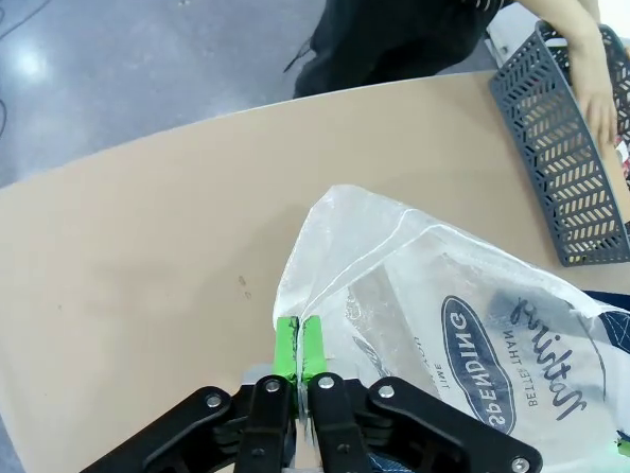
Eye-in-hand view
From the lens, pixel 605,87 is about 33.0 cm away.
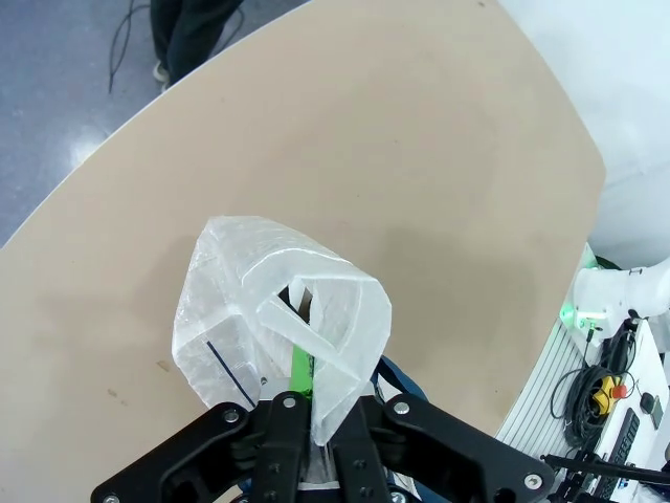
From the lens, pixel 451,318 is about 44.0 cm away.
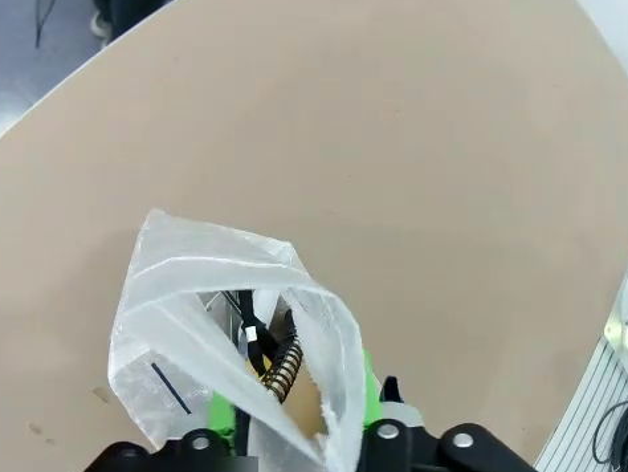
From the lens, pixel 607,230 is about 55.0 cm away.
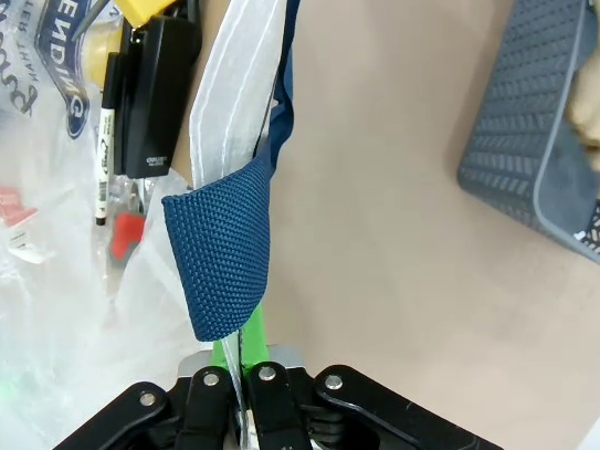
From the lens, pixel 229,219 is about 9.6 cm away.
